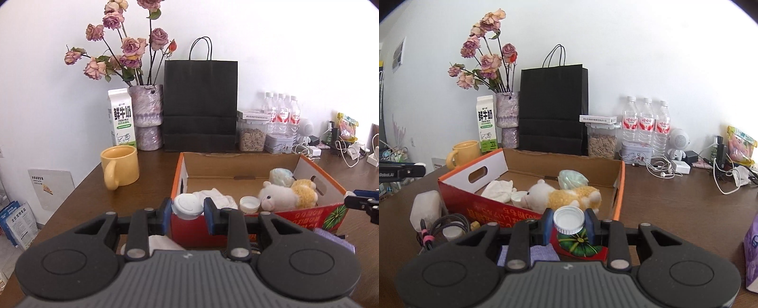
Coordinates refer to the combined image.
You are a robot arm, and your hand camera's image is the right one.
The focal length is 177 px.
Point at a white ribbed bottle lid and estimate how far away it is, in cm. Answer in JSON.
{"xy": [569, 220], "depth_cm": 11.8}
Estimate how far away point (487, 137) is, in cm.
65.3
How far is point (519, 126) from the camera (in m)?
0.66
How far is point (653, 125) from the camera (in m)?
0.58
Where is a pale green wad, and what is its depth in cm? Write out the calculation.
Pixel: (572, 179)
Edges: (558, 180), (587, 180)
Apparent size = 587 - 558 = 29 px
Actual size ~ 5.7 cm
Distance = focal length * actual size / apparent size = 177 * 5.7 / 29 = 34.8 cm
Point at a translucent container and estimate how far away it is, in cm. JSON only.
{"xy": [426, 211], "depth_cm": 23.0}
